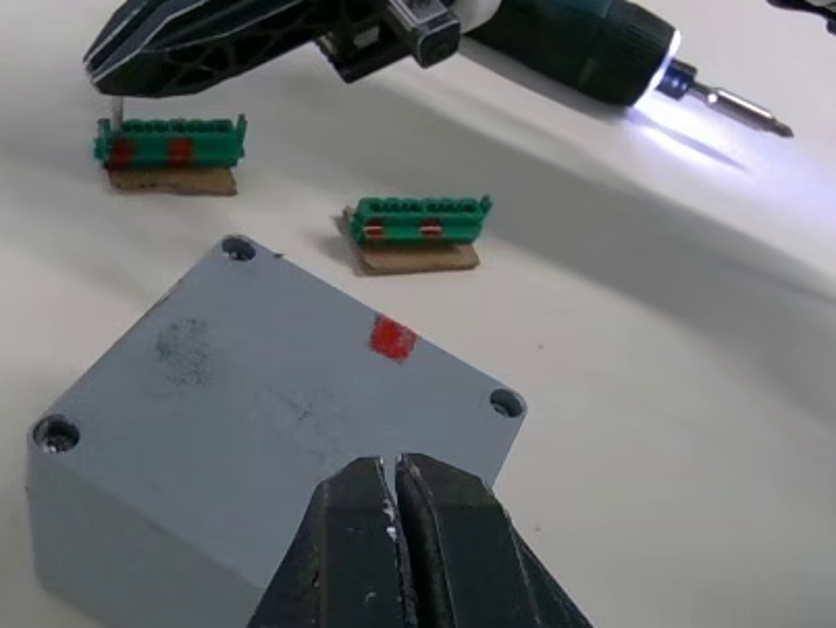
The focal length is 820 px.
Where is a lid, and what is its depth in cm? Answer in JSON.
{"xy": [294, 369], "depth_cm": 15.4}
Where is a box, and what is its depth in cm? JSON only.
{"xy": [138, 533], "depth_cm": 13.2}
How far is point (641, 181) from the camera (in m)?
0.328
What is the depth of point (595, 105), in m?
0.355
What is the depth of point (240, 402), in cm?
14.5
